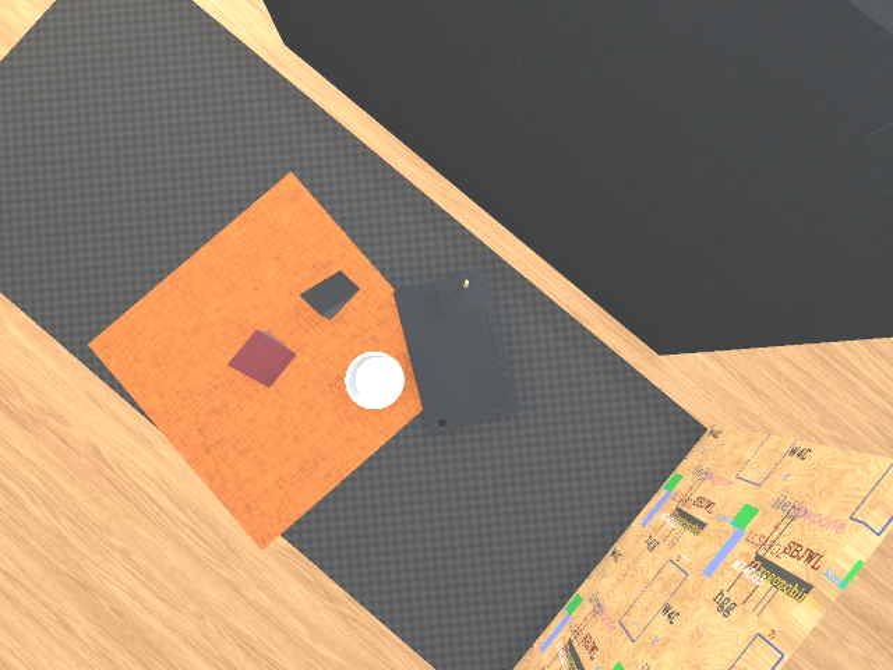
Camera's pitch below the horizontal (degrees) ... 87
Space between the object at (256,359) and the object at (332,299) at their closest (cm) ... 7.0
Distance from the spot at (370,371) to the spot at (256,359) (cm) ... 16.0
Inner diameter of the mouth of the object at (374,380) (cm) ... 6.9
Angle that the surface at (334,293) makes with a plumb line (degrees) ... 39
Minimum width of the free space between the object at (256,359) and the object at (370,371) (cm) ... 8.8
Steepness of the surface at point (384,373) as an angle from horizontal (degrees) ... 0
